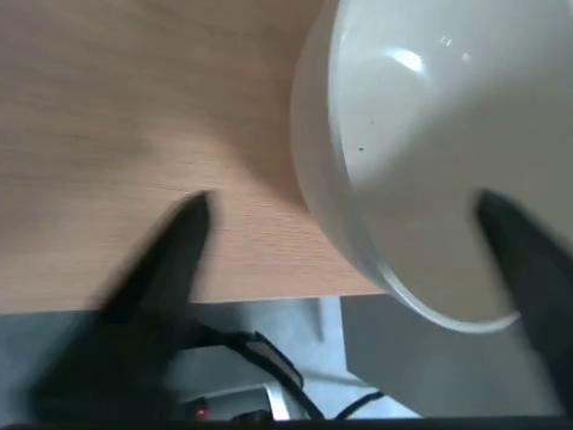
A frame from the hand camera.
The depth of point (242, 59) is 14.6 cm.
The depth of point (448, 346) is 67.4 cm.
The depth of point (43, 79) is 11.8 cm.
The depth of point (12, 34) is 11.5 cm.
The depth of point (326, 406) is 111.0 cm.
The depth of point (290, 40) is 15.4 cm.
